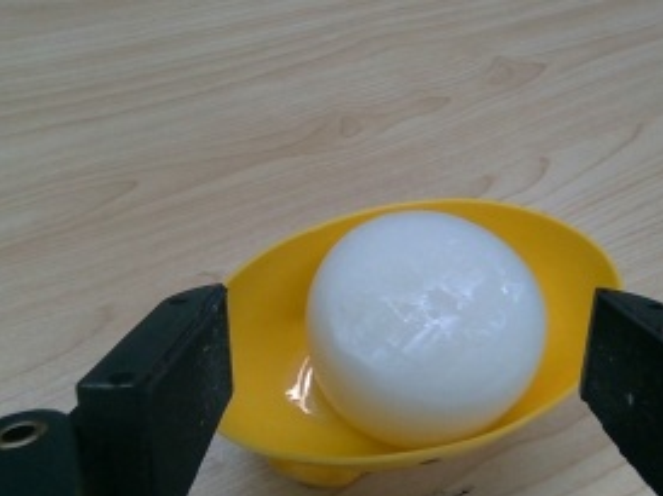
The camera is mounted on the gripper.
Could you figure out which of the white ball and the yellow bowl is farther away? The yellow bowl.
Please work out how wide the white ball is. 6.2 cm.
